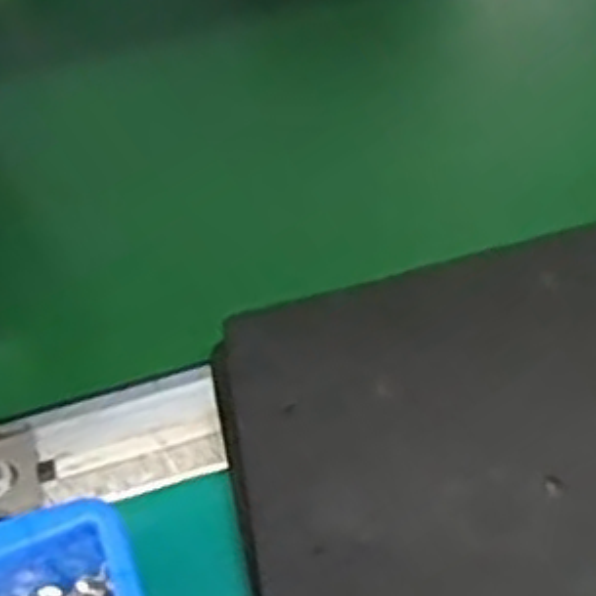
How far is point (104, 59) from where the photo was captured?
1.857ft

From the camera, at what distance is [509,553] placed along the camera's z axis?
13.28 inches

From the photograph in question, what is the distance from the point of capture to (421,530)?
0.345 m

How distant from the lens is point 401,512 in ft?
1.145

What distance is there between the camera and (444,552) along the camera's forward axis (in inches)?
13.42

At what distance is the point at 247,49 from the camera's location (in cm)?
56.7

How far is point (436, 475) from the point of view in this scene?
0.352 m

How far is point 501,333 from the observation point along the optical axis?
0.382 meters
